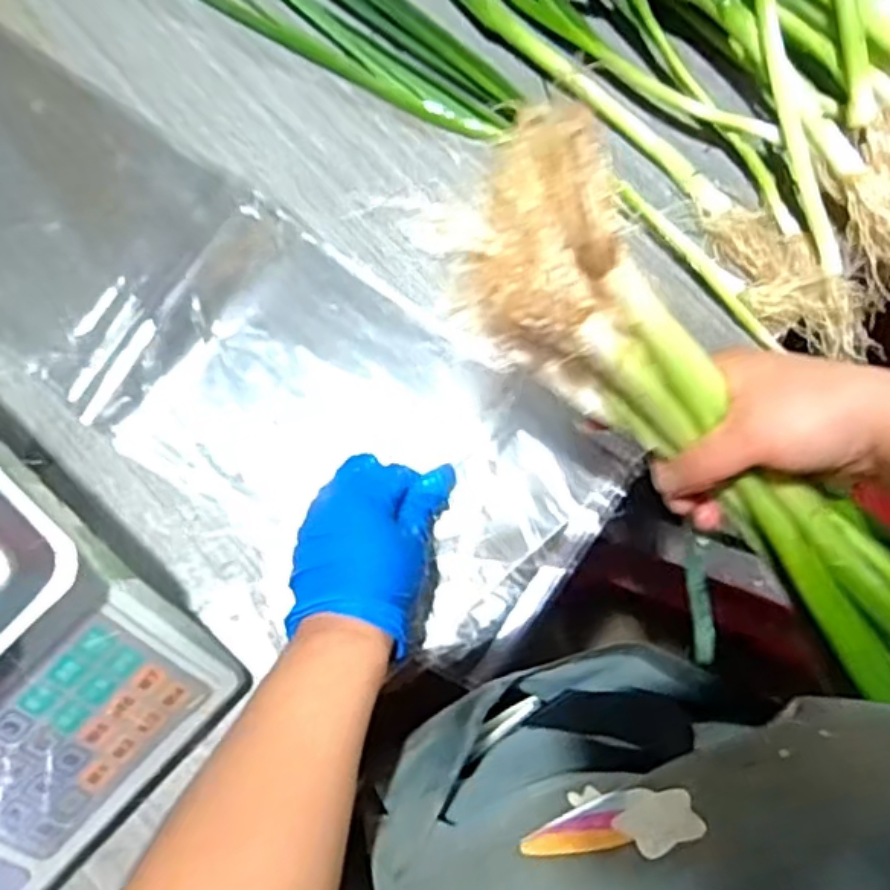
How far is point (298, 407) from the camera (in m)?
0.530
